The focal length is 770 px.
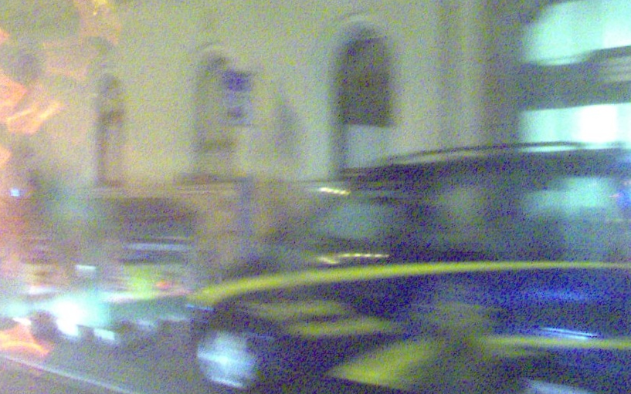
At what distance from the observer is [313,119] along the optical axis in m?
10.4

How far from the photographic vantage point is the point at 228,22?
1156cm

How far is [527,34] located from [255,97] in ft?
13.2

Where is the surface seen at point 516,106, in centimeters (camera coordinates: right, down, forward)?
(215, -95, 818)

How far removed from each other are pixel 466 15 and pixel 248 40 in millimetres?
3721

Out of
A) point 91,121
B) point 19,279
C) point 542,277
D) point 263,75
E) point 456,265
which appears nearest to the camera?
point 542,277

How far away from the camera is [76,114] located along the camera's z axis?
1434cm

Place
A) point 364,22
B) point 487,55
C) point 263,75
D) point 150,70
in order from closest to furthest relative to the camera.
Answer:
point 487,55, point 364,22, point 263,75, point 150,70

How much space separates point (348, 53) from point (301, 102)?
94 cm

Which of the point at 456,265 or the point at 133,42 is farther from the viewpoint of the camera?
the point at 133,42

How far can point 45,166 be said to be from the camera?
595 inches

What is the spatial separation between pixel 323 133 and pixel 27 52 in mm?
8352

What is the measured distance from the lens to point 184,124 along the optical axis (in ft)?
40.3

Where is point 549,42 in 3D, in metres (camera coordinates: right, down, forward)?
(2.77, -1.78, 9.03)

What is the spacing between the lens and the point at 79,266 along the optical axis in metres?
7.16

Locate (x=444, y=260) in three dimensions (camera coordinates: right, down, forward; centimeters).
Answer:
(73, 35, 434)

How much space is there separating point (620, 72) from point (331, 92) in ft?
12.9

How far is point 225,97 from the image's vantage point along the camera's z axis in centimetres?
1034

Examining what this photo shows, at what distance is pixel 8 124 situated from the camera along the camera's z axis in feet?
53.2

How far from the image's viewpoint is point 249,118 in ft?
34.8

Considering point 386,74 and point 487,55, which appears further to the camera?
point 386,74

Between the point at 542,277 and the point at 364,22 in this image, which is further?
the point at 364,22

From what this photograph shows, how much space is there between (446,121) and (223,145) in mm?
4282
